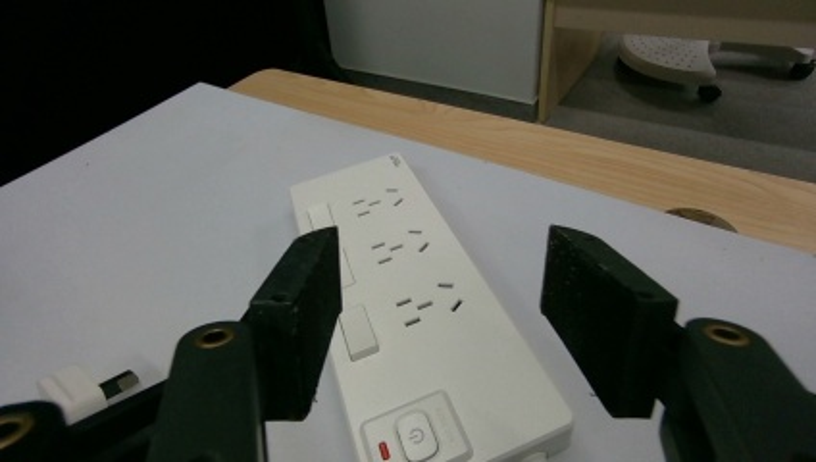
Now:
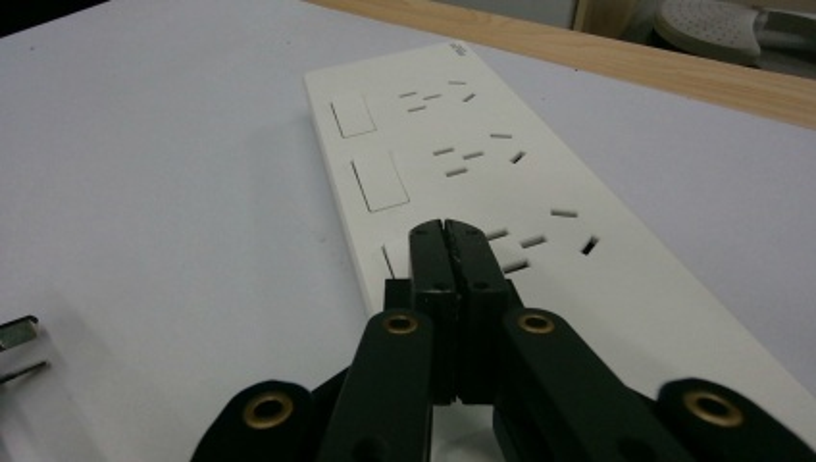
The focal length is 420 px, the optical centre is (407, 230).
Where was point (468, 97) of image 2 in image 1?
[398, 201]
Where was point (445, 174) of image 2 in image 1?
[378, 262]
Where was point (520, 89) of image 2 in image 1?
[444, 181]
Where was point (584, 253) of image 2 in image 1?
[452, 310]
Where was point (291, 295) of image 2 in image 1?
hidden
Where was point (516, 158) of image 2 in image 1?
[423, 248]
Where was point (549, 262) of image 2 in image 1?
[432, 318]
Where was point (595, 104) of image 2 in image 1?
[495, 190]
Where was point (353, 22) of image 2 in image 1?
[327, 125]
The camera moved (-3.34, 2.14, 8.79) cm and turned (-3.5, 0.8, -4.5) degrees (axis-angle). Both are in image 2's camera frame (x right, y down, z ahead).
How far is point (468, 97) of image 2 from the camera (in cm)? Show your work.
In image 1: (398, 201)
Lens distortion: small
With the camera's turn undone = (398, 201) rotated by (3.5, -0.8, 4.5) degrees = (395, 174)
Shift in y = 174 - 97 = 77 px
Pixels from centre = 174 - 230 = -56 px
Depth = (focal length × move down - pixels from centre × move ahead) / shift = (420 × 2.14 - (-56) × 8.79) / 77 = (898.8 - (-492.24)) / 77 = 1391.04 / 77 = 18.1 cm
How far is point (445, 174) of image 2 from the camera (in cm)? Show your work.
In image 1: (378, 262)
Lens distortion: small
With the camera's turn undone = (378, 262) rotated by (3.5, -0.8, 4.5) degrees = (371, 234)
Shift in x = 371 - 445 = -74 px
Pixels from centre = 371 - 407 = -36 px
Depth = (focal length × move right - pixels from centre × move ahead) / shift = (420 × (-3.34) - (-36) × 8.79) / (-74) = (-1402.8 - (-316.44)) / (-74) = -1086.36 / (-74) = 14.7 cm
